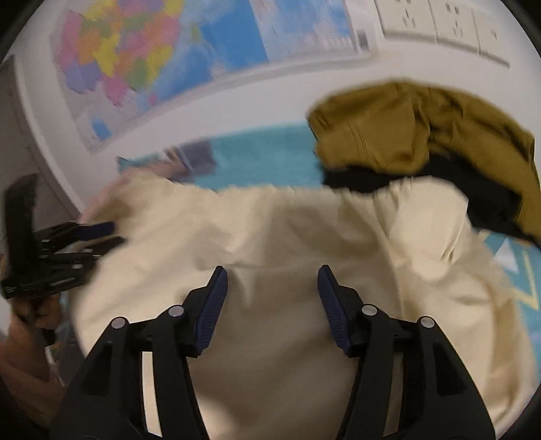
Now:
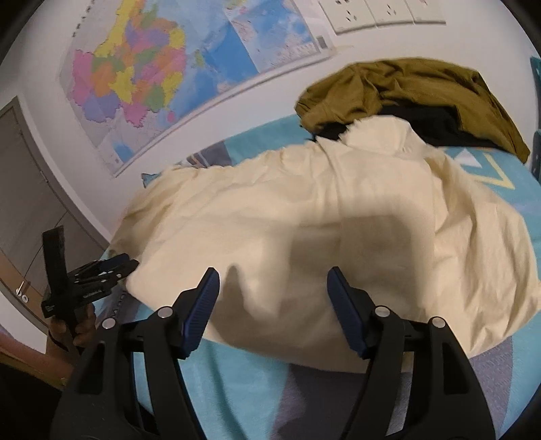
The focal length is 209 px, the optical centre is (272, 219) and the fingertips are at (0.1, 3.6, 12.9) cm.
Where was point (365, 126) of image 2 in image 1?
[416, 197]
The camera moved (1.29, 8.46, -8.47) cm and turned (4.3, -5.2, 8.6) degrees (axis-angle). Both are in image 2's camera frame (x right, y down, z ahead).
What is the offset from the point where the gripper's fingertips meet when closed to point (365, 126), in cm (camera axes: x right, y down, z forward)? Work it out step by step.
In image 1: (416, 197)
Lens distortion: too large to triangulate
Depth by eye ≈ 19.8 cm
Right of the camera ≈ 10.2 cm
Down from the camera ≈ -10.3 cm
From the fingertips = (right, down, depth) - fingertips = (10.2, -10.3, 19.8) - (0.1, 3.6, 12.9) = (10.1, -13.9, 6.9) cm
Is that point where the fingertips would close? no
